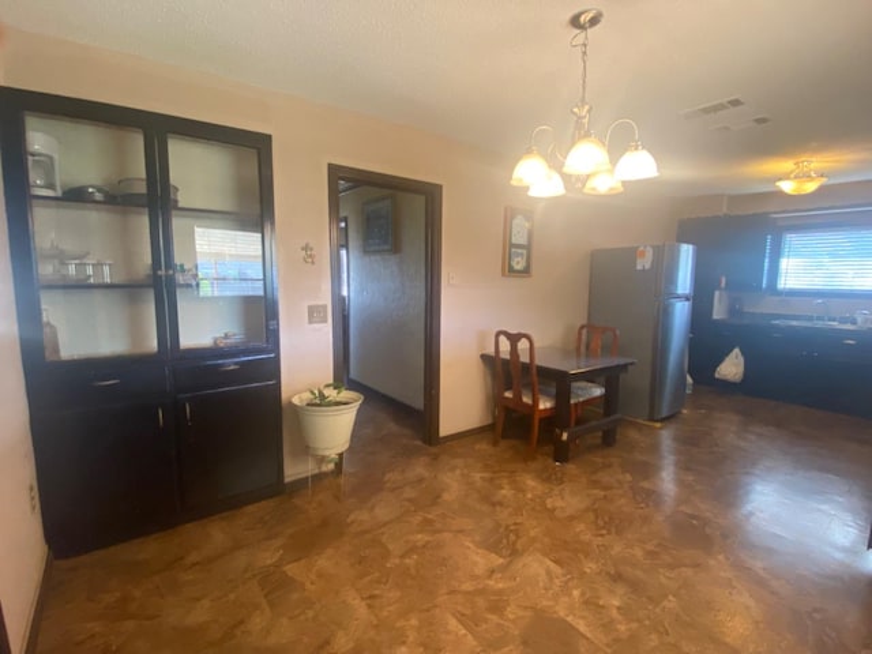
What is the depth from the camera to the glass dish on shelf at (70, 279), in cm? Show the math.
Edges: (39, 279), (91, 280)
True size parallel to the image plane ≈ 25.1 cm
Apparent size = √((91 − 39)² + (280 − 279)²) = 52 px
Focal length ≈ 420 px
Distance = focal length × true size ÷ apparent size = 420 × 25.1 ÷ 52 = 202.7 cm
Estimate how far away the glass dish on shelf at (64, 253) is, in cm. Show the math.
Edges: (38, 250), (89, 255)
True size parallel to the image plane ≈ 24.5 cm
Apparent size = √((89 − 38)² + (255 − 250)²) = 51 px
Distance = focal length × true size ÷ apparent size = 420 × 24.5 ÷ 51 = 201.8 cm
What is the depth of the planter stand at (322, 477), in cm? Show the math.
Edges: (338, 454), (338, 500)
True size parallel to the image plane ≈ 30.6 cm
Apparent size = 500 − 454 = 46 px
Distance = focal length × true size ÷ apparent size = 420 × 30.6 ÷ 46 = 279.4 cm
